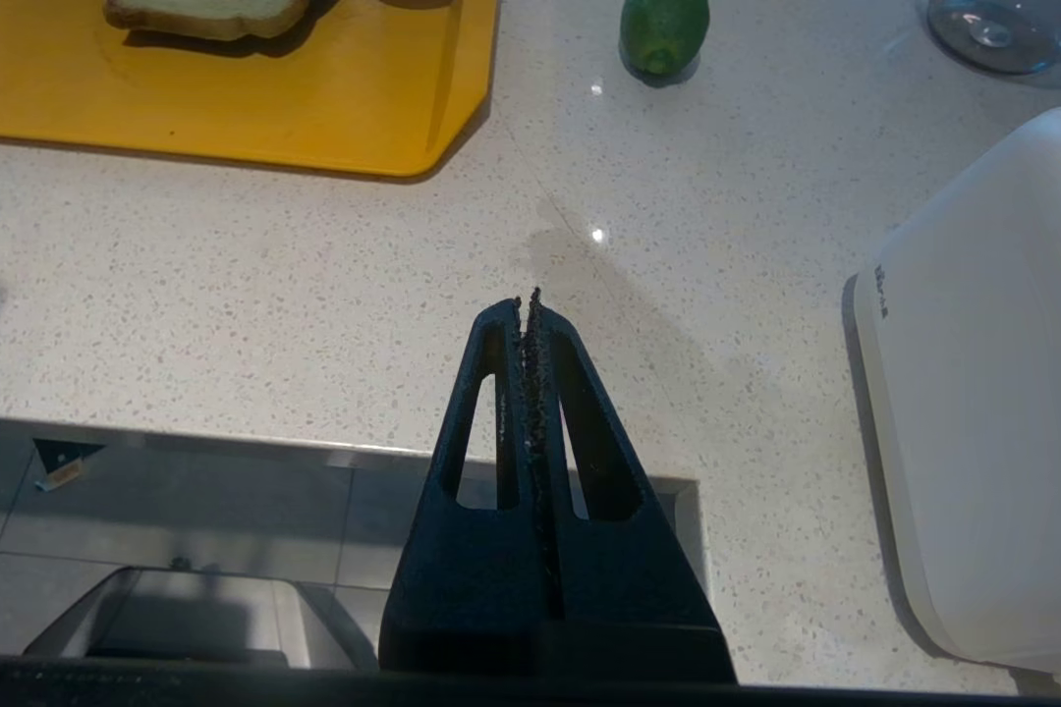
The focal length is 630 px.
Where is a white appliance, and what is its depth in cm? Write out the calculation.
Position in the image: (970, 291)
Endpoints: (969, 167), (969, 658)
Span in the image = 658 - 167 = 491 px
Physical span ≈ 23.3 cm
Depth = focal length * physical span / span in the image = 630 * 23.3 / 491 = 29.9 cm
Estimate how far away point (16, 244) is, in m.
0.395
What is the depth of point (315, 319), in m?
0.381
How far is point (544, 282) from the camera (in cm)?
39.8
